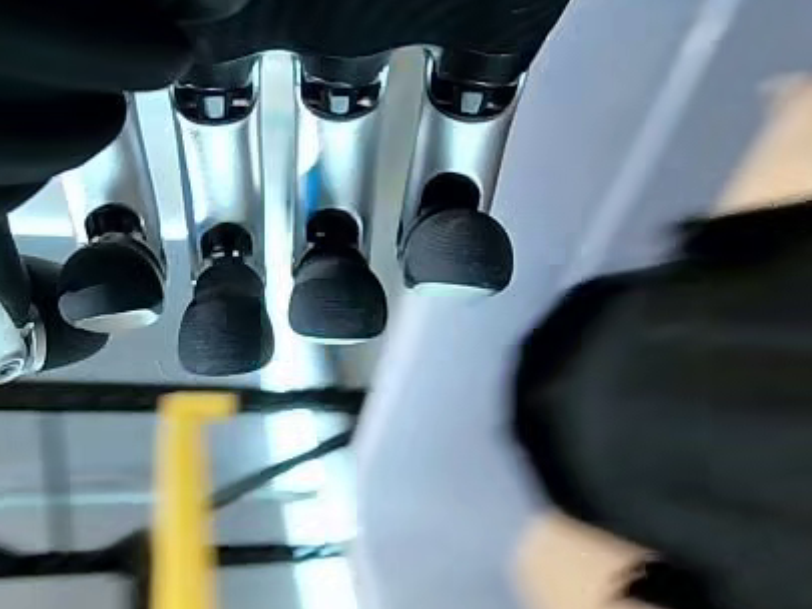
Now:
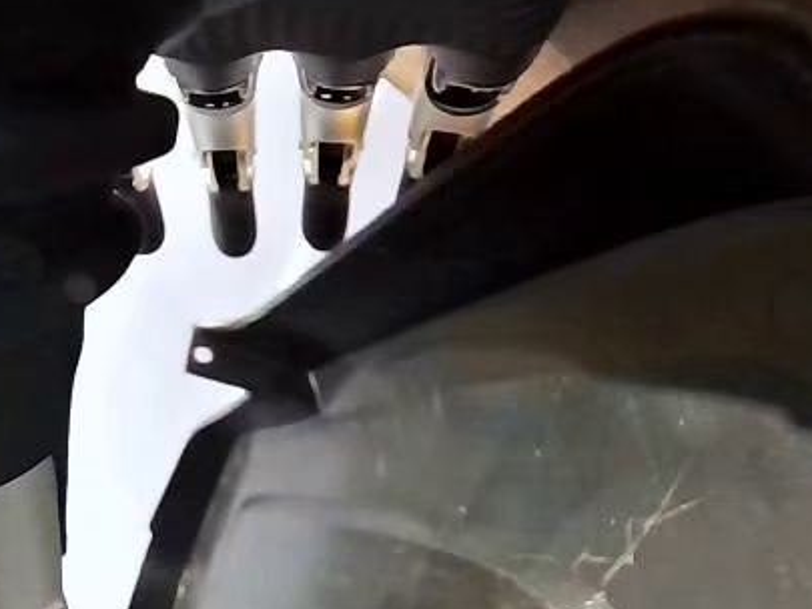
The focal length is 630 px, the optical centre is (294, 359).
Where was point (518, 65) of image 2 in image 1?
on the gripper
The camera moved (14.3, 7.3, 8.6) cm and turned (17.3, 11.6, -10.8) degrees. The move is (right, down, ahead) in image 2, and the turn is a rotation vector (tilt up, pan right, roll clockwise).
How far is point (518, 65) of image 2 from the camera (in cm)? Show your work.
Same point in image 1: it moves with the camera, so can't triangulate
Depth by eye ~ 9.3 cm
